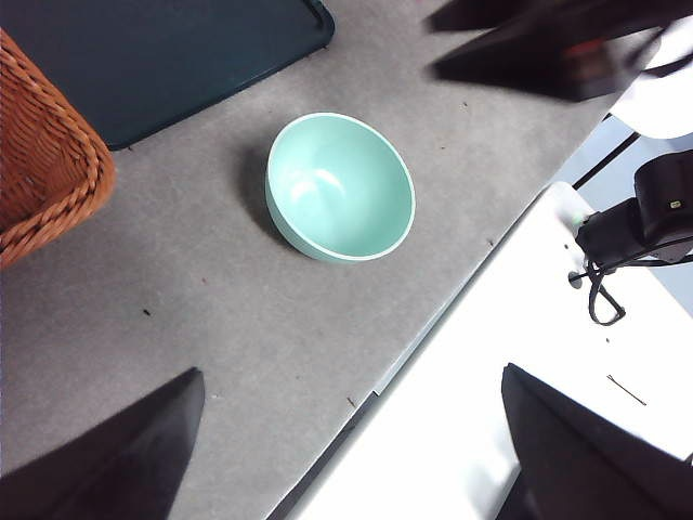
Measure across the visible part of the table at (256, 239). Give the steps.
Physical size ≈ 25.6 cm
Edges: (140, 142), (397, 357)
Apparent size = sqrt((397 - 140)^2 + (357 - 142)^2) = 335 px
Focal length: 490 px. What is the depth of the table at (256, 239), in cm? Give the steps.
Distance from the camera = focal length * physical size / apparent size = 490 * 25.6 / 335 = 37.4 cm
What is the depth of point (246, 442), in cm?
32.9
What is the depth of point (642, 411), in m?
0.498
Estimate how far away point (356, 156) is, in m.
0.413
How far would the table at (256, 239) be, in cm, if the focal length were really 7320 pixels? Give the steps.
Distance from the camera = focal length * physical size / apparent size = 7320 * 25.6 / 335 = 559.4 cm
